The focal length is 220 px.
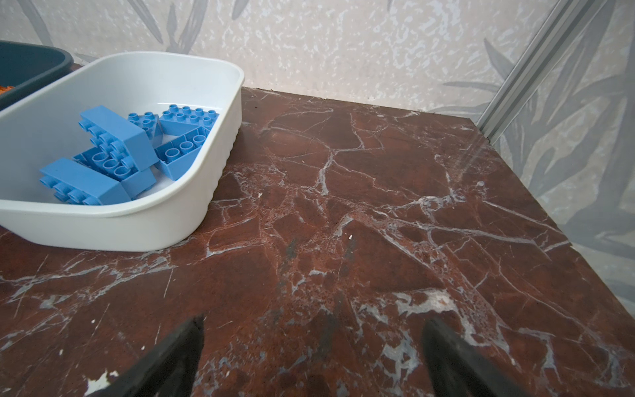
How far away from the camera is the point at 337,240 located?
21.2 centimetres

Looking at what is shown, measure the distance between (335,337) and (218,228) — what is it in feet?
0.429

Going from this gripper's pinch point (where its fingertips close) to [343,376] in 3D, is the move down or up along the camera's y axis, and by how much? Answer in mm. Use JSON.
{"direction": "down", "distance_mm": 57}

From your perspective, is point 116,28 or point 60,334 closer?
point 60,334

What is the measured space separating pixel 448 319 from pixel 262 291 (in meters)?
0.147

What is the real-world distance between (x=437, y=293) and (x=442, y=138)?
258mm

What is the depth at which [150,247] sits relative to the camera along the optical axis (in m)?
0.174

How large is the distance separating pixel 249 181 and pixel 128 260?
0.123 metres

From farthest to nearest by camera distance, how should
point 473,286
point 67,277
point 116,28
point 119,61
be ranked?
point 116,28 > point 119,61 > point 473,286 > point 67,277

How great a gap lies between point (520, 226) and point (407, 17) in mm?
312

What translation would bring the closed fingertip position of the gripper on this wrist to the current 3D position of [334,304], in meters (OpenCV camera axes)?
(0.021, 0.025, 0.079)

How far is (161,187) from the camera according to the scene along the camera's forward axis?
0.225 m

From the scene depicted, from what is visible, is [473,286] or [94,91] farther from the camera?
[94,91]

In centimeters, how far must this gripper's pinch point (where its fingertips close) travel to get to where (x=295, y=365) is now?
7.3

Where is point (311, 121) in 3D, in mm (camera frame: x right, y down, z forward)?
(3, -112, 345)

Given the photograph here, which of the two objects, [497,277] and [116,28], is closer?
[497,277]

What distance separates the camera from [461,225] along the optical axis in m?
0.242

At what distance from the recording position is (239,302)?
0.167m

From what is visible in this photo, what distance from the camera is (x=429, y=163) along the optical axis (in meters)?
0.308

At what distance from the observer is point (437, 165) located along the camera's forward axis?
0.307 meters

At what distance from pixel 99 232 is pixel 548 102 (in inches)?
22.00

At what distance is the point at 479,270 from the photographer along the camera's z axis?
208mm

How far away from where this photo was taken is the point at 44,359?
13.4 cm

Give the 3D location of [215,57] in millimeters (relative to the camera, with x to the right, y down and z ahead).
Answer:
(-163, -233, 393)

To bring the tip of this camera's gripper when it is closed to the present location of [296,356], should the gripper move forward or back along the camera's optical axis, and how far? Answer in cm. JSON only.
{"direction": "forward", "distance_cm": 5.5}

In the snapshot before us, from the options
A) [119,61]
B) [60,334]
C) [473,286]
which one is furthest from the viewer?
[119,61]

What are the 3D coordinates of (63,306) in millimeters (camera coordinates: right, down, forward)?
(-168, 68, 153)
